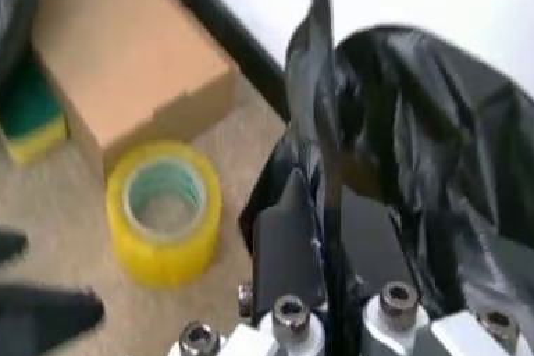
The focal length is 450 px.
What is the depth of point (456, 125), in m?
0.180
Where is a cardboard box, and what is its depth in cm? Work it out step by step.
Position in the image: (136, 70)
Edges: (50, 78), (190, 13)
Size in the image = √((190 - 50)² + (78 - 13)²) = 154 px
True size ≈ 19.2 cm
Distance from the camera = focal length · true size / size in the image = 450 · 19.2 / 154 = 56.1 cm
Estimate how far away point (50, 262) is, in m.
0.457
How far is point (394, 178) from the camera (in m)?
0.190
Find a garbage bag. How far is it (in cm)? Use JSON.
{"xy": [405, 121], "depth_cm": 18.8}
